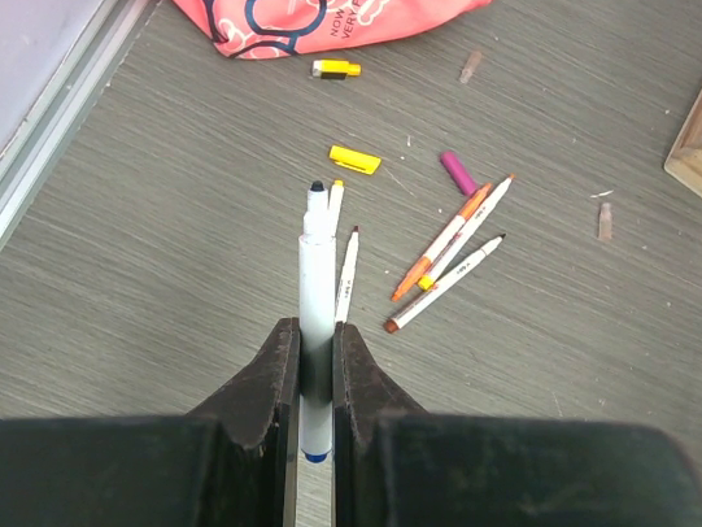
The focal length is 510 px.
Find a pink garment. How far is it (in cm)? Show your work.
Location: (260, 8)
Edges: (182, 9), (471, 9)
Apparent size = 471 - 182 = 289 px
Actual size ≈ 23.9 cm
Distance = focal length * actual size / apparent size = 510 * 23.9 / 289 = 42.2 cm
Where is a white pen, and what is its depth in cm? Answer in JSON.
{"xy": [450, 278], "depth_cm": 41.4}
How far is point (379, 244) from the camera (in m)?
0.417
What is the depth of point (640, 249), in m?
0.455
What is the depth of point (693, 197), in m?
0.476
